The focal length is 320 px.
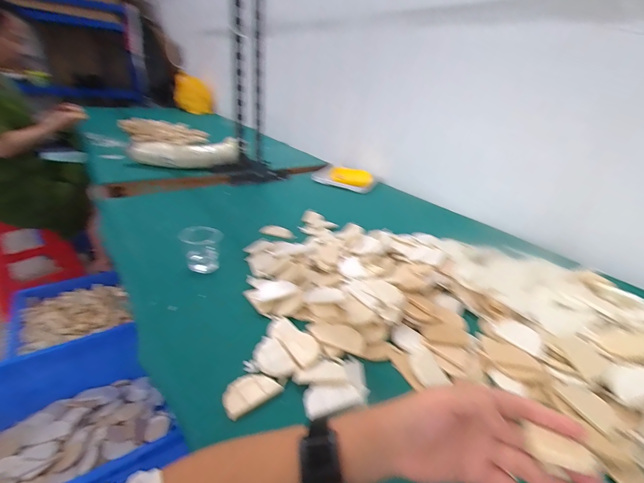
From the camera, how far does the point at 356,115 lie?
148.6 cm

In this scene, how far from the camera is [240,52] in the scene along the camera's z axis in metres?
1.100

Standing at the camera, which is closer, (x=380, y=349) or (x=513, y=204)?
(x=380, y=349)

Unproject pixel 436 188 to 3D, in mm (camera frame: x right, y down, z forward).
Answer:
(469, -216, 1313)

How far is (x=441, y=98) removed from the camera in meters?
1.203

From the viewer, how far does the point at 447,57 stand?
3.781 feet

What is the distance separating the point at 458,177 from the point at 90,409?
1.402 metres

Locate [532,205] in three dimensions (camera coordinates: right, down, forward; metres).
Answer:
(0.730, -0.125, 1.112)

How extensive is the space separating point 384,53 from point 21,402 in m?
1.650

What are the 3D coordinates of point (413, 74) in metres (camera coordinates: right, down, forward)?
(0.377, -0.687, 1.314)

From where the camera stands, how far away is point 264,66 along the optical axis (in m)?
1.108

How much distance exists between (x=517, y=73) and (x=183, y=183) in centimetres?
118.8

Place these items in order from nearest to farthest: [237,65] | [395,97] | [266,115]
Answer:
[237,65] → [266,115] → [395,97]

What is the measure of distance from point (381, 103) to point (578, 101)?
2.476 feet

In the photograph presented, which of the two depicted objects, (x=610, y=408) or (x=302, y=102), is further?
(x=302, y=102)

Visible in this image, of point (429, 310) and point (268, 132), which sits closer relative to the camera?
point (429, 310)

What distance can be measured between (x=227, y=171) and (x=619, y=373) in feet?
3.967

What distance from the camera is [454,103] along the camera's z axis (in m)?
1.187

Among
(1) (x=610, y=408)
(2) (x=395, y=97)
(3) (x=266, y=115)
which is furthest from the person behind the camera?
(2) (x=395, y=97)

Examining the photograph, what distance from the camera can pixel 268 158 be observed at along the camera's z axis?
1.310m

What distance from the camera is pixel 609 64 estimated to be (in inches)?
34.04

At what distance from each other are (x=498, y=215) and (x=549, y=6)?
0.633 metres

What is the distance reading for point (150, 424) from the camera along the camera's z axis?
0.865 m
